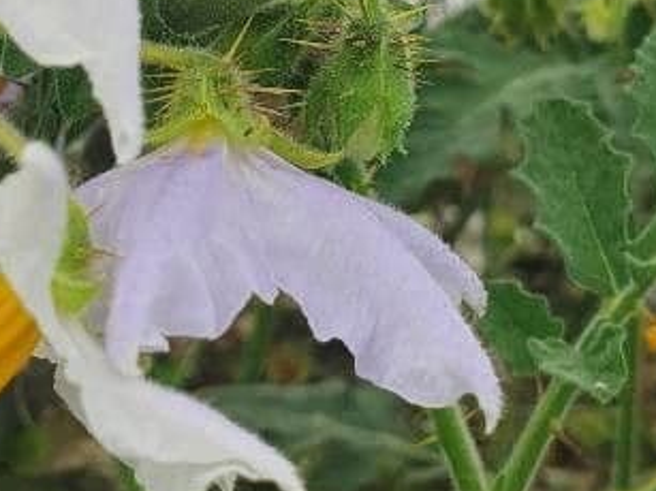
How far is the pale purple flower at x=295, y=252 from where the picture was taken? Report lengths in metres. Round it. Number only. 0.17
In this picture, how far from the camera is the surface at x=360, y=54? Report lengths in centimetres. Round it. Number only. 18
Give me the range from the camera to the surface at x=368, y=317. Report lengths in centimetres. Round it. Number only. 17
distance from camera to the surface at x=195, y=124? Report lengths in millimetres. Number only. 177
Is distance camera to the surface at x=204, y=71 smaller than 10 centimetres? no
